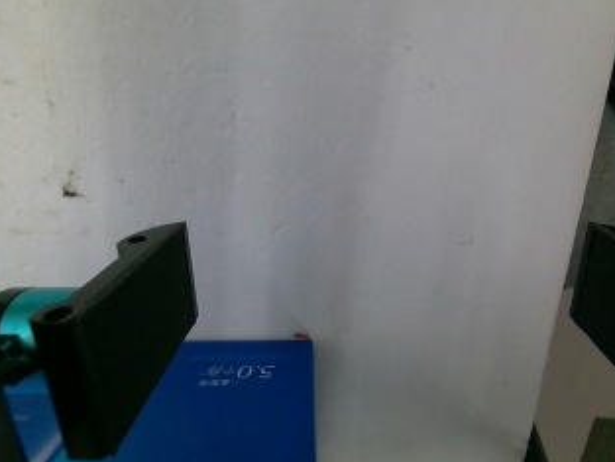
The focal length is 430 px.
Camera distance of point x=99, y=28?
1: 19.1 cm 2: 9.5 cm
1
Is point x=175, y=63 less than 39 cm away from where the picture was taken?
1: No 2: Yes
2
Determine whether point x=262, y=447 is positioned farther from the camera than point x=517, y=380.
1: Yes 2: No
2
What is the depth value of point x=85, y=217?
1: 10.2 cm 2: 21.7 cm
2
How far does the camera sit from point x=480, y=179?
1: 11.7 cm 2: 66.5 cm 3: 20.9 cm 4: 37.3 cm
3
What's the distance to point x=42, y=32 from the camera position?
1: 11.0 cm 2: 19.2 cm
2
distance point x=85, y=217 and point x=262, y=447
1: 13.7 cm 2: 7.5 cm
1
